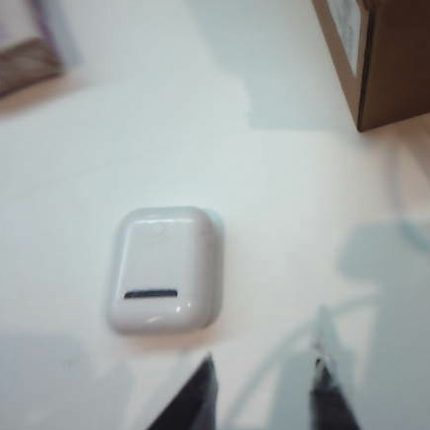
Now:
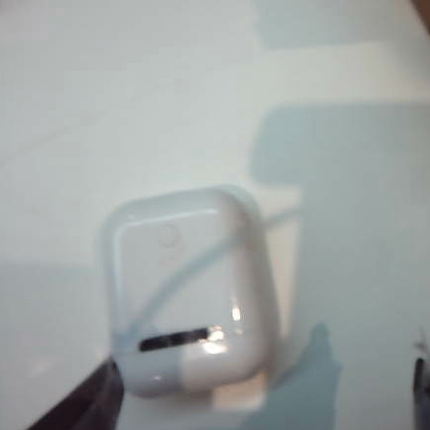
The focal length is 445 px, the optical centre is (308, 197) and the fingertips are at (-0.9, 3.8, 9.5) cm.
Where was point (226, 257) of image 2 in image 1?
[191, 249]
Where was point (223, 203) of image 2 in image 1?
[198, 216]
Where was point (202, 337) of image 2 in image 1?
[165, 296]
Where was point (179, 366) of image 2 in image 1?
[146, 311]
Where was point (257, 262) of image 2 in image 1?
[211, 256]
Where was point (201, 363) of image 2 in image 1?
[159, 312]
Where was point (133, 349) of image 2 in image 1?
[120, 297]
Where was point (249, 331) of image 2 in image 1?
[196, 298]
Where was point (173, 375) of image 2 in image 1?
[141, 317]
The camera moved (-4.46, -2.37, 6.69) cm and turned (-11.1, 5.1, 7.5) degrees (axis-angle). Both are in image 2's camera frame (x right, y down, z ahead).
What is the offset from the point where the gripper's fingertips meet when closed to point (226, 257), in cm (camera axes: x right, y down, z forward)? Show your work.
Same point in image 1: (191, 249)
Lens distortion: small
Corrected for the turn = (191, 249) rotated by (11.1, -5.1, -7.5) degrees = (151, 181)
Shift in y = 181 − 257 = -76 px
Pixels from centre = 181 − 197 = -16 px
Depth = (focal length × move down − pixels from centre × move ahead) / shift = (445 × (-2.37) − (-16) × 6.69) / (-76) = (-1054.65 − (-107.04)) / (-76) = -947.61 / (-76) = 12.5 cm
Right of the camera = (x − centre x) × depth / focal length = (226 − 308) × 12.5 / 445 = -2.3 cm
Down from the camera = (y − centre y) × depth / focal length = (257 − 197) × 12.5 / 445 = 1.7 cm
From the fingertips = (right, down, depth) − fingertips = (-2.3, 1.7, 12.5) − (-0.9, 3.8, 9.5) = (-1.4, -2.1, 3.0) cm
Between the fingers? no
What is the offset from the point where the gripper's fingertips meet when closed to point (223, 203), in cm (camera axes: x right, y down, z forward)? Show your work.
Same point in image 1: (198, 216)
Lens distortion: small
Corrected for the turn = (198, 216) rotated by (11.1, -5.1, -7.5) degrees = (152, 146)
Shift in x = 152 − 223 = -71 px
Pixels from centre = 152 − 308 = -156 px
Depth = (focal length × move right − pixels from centre × move ahead) / shift = (445 × (-4.46) − (-156) × 6.69) / (-71) = (-1984.7 − (-1043.64)) / (-71) = -941.06 / (-71) = 13.3 cm
Right of the camera = (x − centre x) × depth / focal length = (223 − 308) × 13.3 / 445 = -2.5 cm
Down from the camera = (y − centre y) × depth / focal length = (203 − 197) × 13.3 / 445 = 0.2 cm
From the fingertips = (right, down, depth) − fingertips = (-2.5, 0.2, 13.3) − (-0.9, 3.8, 9.5) = (-1.6, -3.6, 3.8) cm
Between the fingers? no
